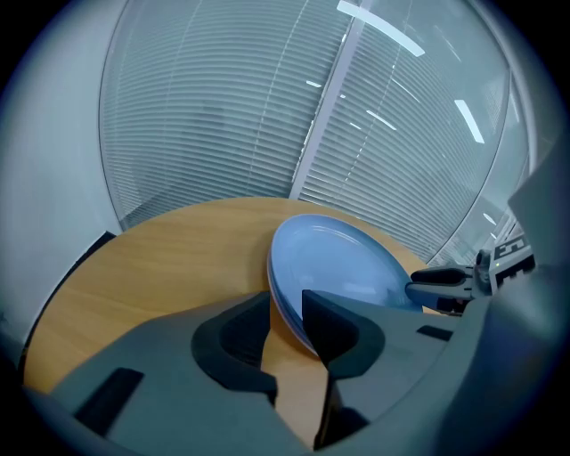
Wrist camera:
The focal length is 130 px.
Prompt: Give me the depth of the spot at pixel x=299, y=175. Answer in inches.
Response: 17.4

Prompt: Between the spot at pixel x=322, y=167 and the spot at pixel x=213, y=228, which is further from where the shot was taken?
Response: spot at pixel x=322, y=167

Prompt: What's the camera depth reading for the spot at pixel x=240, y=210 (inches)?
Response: 11.7

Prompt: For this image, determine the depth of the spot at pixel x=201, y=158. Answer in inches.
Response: 16.7

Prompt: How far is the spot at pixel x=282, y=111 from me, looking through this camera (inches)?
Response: 13.6

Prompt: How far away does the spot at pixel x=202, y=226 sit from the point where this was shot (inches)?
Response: 8.7

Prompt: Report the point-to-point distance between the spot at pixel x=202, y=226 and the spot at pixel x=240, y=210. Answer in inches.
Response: 3.8

